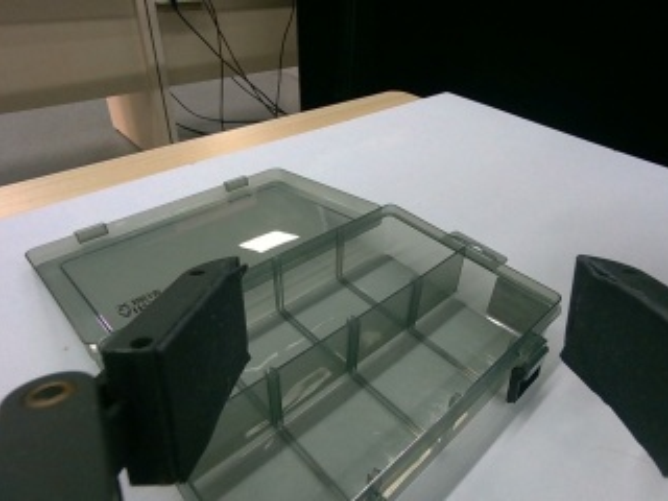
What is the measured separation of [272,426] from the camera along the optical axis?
0.217 metres

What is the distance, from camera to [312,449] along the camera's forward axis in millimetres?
209

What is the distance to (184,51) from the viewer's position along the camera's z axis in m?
1.538

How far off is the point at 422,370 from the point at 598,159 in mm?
392

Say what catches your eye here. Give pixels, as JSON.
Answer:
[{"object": "smoky clear compartment box", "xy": [347, 345]}]

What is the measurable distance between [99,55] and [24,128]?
2.829ft

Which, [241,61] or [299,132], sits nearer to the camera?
[299,132]

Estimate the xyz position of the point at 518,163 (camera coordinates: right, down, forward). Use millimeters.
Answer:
(201, -94, 475)

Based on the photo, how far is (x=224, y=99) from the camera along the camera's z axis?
2079 millimetres

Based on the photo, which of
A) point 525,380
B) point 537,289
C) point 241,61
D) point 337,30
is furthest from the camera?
point 241,61

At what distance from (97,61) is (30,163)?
0.595 m

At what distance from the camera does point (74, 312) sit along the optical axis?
27.7cm

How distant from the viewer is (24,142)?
75.11 inches

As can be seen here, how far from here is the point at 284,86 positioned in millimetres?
2085

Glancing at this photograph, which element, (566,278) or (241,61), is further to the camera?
(241,61)

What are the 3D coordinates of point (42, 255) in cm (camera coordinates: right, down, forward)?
(-19.3, 0.3, 31.5)

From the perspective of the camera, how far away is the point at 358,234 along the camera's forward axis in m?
0.306

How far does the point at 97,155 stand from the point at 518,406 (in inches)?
77.69
